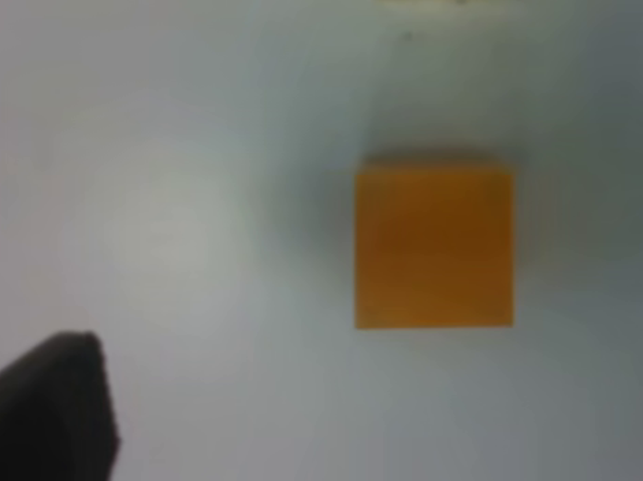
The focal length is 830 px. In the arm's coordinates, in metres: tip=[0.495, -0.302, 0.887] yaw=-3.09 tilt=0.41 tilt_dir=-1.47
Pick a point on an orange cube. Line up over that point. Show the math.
Orange cube: pixel (434, 222)
Spot straight below the gripper: (421, 283)
Offset right in the picture ≈ 0.003 m
Offset up in the picture ≈ 0.015 m
Picture right, in the arm's axes = (cos(yaw), sin(yaw)) = (cos(-3.09), sin(-3.09)) = (-0.999, -0.052)
Picture up, in the arm's axes = (-sin(yaw), cos(yaw)) = (0.052, -0.999)
Move = offset right * picture right + offset up * picture up = 0.003 * (-0.999, -0.052) + 0.015 * (0.052, -0.999) = (-0.002, -0.015) m
Target = tip + move = (0.495, -0.302) + (-0.002, -0.015) = (0.493, -0.317) m
Distance to move = sqrt((-0.002)^2 + (-0.015)^2) = 0.015 m
Lined up to begin with (within 0.02 m)? 0.015 < 0.02, so yes
